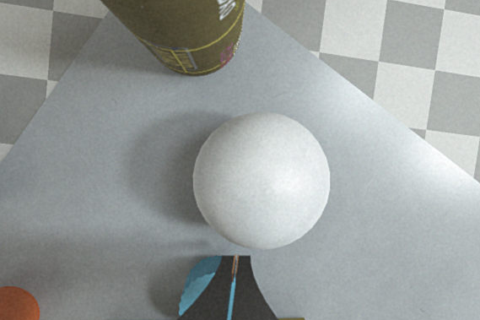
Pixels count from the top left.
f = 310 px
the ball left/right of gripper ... right
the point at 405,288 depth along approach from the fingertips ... 3.0 centimetres
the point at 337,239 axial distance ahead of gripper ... 3.0 centimetres
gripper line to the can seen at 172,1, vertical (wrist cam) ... 10.7 centimetres up
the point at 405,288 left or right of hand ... right
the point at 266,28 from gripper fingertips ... 13.2 centimetres
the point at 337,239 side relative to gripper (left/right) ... right
